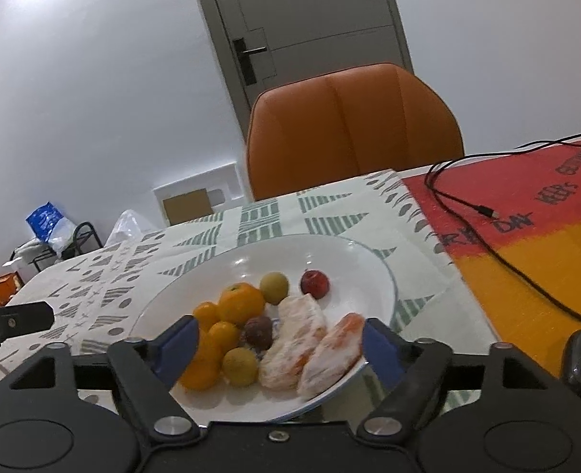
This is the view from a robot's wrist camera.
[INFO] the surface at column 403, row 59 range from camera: 5.0 ft
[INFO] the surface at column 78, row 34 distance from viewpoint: 4.6 ft
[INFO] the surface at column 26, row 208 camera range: 5.8 ft
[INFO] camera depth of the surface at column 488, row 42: 2.8 ft
